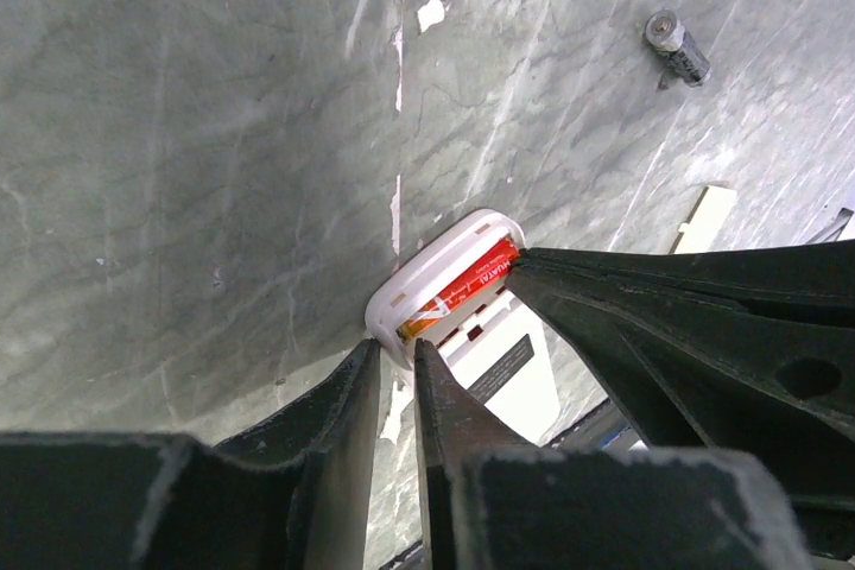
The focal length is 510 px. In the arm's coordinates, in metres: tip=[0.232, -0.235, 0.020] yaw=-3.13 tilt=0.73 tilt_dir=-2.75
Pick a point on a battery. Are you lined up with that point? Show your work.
Battery: at (669, 38)
Where the gripper would land, going straight down: (393, 345)
Offset right in the picture: about 0.105 m
Offset up in the picture: about 0.072 m
Picture right, in the arm's axes = (cos(yaw), sin(yaw)) = (cos(-3.13), sin(-3.13)) = (-1.000, -0.012)
Picture up, in the arm's axes = (-sin(yaw), cos(yaw)) = (0.012, -1.000)
Move = offset right * picture right + offset up * picture up = 0.105 * (-1.000, -0.012) + 0.072 * (0.012, -1.000) = (-0.104, -0.073) m
Goal = tip + move = (0.232, -0.235) + (-0.104, -0.073) = (0.128, -0.308) m
Distance to move = sqrt((-0.104)^2 + (-0.073)^2) = 0.127 m
Lined up (within 0.02 m)? 0.127 >= 0.02, so no
